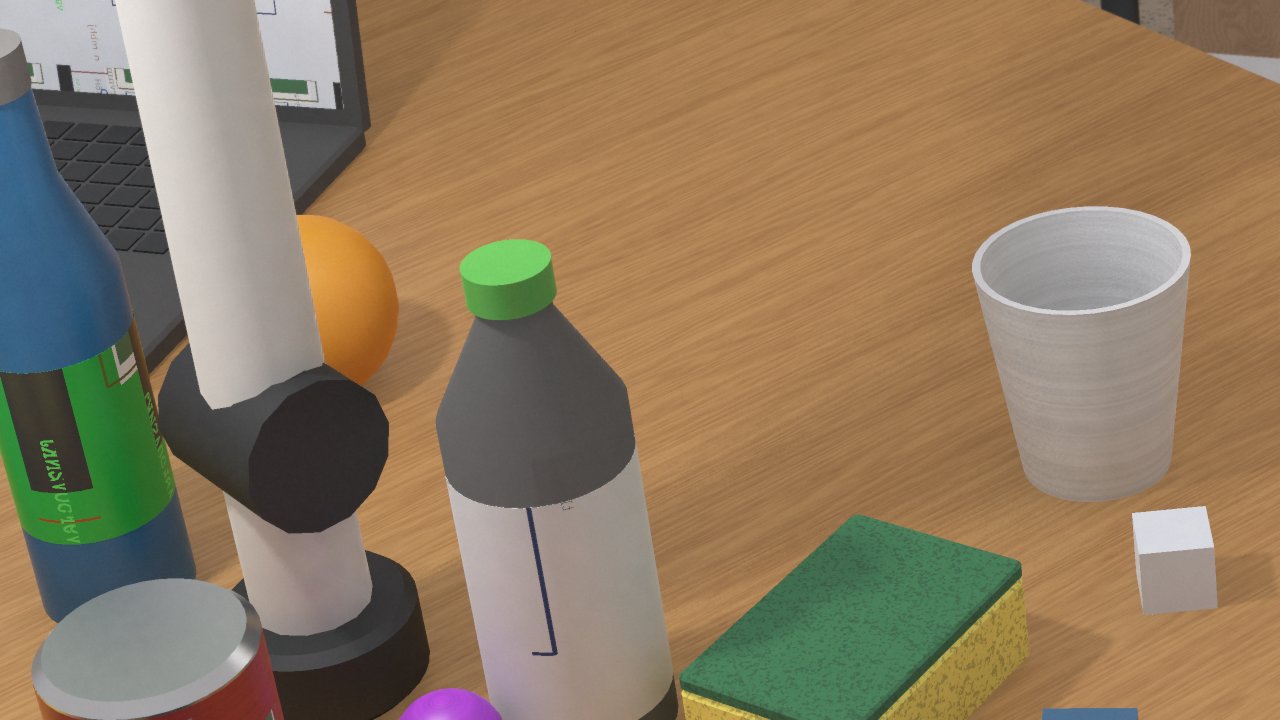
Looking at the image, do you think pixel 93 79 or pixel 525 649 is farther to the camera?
pixel 93 79

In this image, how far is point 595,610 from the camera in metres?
1.118

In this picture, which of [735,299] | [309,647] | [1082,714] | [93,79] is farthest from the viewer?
[93,79]

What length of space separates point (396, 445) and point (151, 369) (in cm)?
13.7

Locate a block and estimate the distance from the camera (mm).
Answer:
(1175, 560), 1171 mm

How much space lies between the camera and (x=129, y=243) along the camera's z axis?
4.949 feet

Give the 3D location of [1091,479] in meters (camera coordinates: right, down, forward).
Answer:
(0.168, 0.044, 1.242)

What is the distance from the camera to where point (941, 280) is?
4.612 ft

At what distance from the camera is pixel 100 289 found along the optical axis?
1206 mm

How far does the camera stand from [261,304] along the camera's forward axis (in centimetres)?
111.6

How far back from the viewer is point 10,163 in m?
1.181

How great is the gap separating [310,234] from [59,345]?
0.179m

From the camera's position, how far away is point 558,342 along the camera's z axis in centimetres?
108.8

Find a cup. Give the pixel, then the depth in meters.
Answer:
(1092, 361), 1.207 meters

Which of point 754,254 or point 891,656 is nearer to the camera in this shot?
point 891,656

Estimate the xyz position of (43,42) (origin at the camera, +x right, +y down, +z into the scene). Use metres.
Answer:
(-0.292, -0.155, 1.635)

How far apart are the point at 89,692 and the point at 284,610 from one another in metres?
0.148

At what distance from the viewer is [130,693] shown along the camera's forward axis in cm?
103.5

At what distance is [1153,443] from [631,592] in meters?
0.230
